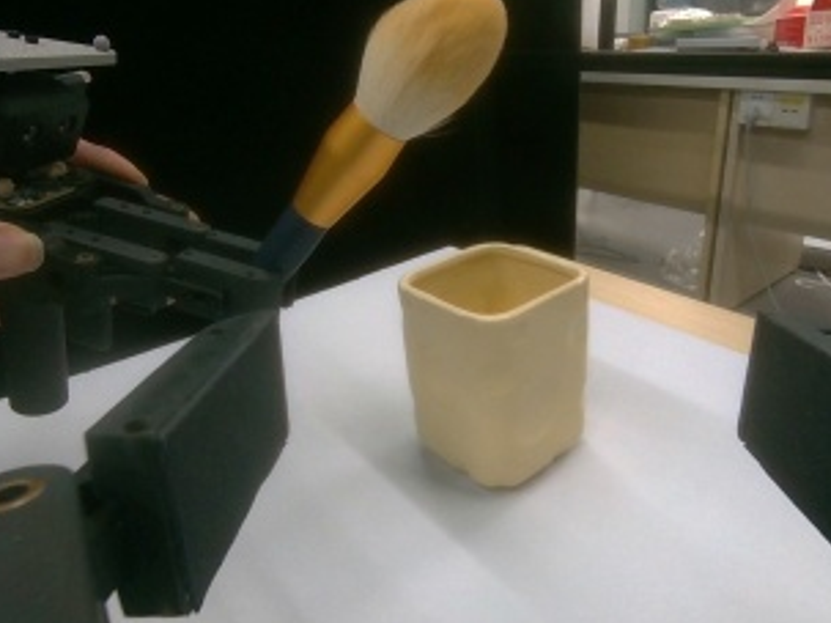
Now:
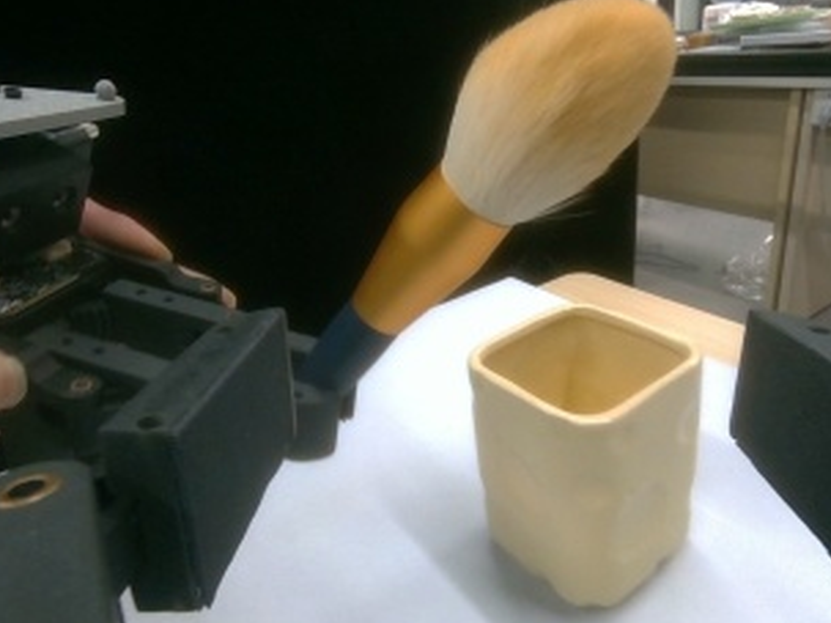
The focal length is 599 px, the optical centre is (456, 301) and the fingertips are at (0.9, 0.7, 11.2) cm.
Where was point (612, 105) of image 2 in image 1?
[460, 53]
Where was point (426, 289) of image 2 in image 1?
[347, 189]
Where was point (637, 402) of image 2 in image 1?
[530, 306]
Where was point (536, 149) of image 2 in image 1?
[411, 81]
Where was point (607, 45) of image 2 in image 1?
[455, 13]
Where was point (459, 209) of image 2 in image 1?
[367, 128]
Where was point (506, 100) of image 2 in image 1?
[392, 48]
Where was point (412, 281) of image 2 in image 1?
[337, 183]
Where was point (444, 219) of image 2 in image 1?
[358, 135]
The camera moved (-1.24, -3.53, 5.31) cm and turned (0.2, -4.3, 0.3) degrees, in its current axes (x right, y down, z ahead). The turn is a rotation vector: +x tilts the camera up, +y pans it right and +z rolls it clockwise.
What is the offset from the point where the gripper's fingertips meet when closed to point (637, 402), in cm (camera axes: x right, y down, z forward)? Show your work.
Match in image 1: (530, 306)
Lens distortion: small
With the camera's turn undone = (530, 306) rotated by (-0.2, 4.3, -0.3) degrees = (576, 308)
Shift in y = 308 - 402 = -94 px
Pixels from centre = 308 - 301 = 7 px
Depth = (focal length × move down - pixels from centre × move ahead) / shift = (599 × (-3.53) - 7 × 5.31) / (-94) = (-2114.47 - 37.17) / (-94) = -2151.64 / (-94) = 22.9 cm
Right of the camera = (x - centre x) × depth / focal length = (637 - 456) × 22.9 / 599 = 6.9 cm
Down from the camera = (y - centre y) × depth / focal length = (402 - 301) × 22.9 / 599 = 3.9 cm
From the fingertips = (right, down, depth) - fingertips = (6.9, 3.9, 22.9) - (0.9, 0.7, 11.2) = (6.0, 3.2, 11.7) cm
Between the fingers? no
